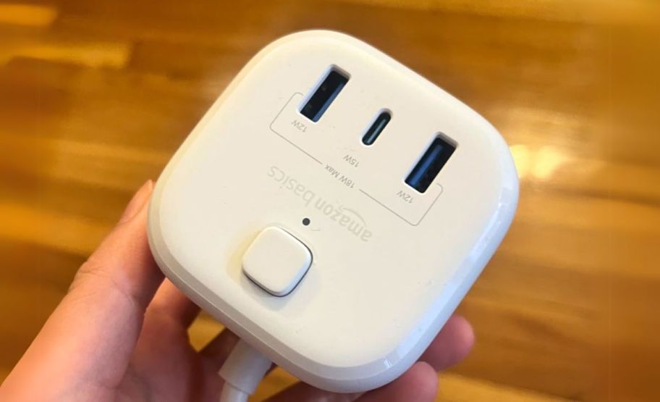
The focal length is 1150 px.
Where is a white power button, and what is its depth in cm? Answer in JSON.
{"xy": [276, 261], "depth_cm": 23.8}
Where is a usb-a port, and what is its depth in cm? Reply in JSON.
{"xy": [430, 164], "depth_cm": 24.5}
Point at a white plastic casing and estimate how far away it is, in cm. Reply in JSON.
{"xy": [345, 210], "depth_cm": 24.0}
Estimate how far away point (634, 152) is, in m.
0.345
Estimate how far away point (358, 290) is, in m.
0.237
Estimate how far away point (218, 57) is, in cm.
36.5
